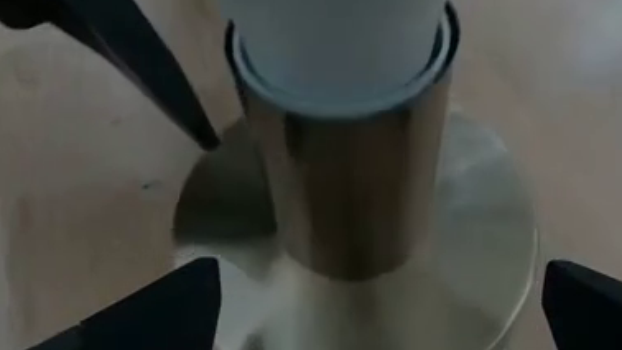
**Question:** Need the left-right offset of the disc seen at <491, 248> wrt the fingertips.
**Answer:** right: 3.5 centimetres

**Question:** How far must the jaws travel forward to reach the level of the disc seen at <491, 248>?
**Answer:** approx. 3.9 centimetres

